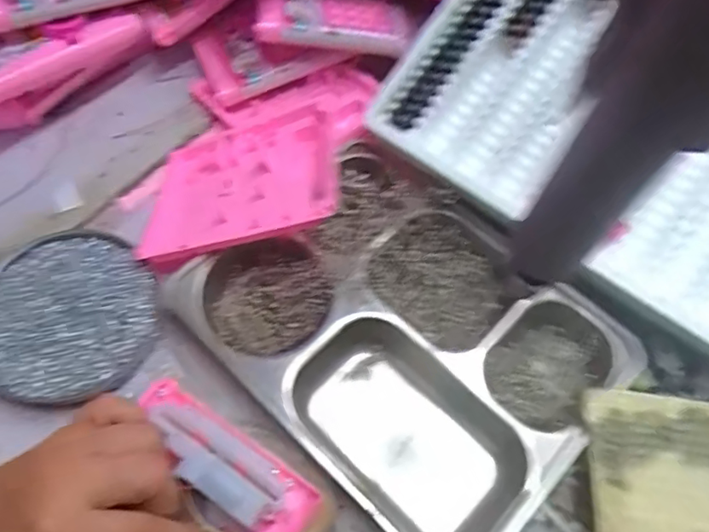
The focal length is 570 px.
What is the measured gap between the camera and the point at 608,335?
0.41 metres

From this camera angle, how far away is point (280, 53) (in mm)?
505

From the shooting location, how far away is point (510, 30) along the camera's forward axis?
0.46 metres

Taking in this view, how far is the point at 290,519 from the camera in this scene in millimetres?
343

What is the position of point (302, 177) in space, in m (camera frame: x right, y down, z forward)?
(-0.042, -0.070, 0.451)

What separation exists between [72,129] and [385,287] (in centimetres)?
32.8

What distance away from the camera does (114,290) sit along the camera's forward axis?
427 mm

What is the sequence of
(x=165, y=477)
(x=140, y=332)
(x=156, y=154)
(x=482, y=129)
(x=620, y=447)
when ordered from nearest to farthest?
(x=165, y=477) < (x=620, y=447) < (x=140, y=332) < (x=482, y=129) < (x=156, y=154)

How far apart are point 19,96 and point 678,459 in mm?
566

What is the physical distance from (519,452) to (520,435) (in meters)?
0.01

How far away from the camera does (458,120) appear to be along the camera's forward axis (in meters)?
0.46

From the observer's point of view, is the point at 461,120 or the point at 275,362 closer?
the point at 275,362

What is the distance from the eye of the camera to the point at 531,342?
436 mm

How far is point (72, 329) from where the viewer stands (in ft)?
1.35

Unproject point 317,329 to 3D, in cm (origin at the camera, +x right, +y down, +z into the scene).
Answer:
(-2.7, 4.6, 41.5)

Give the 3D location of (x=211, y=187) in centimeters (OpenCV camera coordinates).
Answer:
(-11.9, -6.6, 47.1)

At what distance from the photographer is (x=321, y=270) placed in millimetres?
429

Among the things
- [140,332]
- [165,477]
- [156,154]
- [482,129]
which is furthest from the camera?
[156,154]

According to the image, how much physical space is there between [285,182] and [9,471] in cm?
26.4

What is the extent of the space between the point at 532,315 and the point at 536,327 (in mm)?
12

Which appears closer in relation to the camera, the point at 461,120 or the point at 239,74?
the point at 461,120

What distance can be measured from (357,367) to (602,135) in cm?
27.1

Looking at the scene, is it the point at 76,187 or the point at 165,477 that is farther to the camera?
the point at 76,187
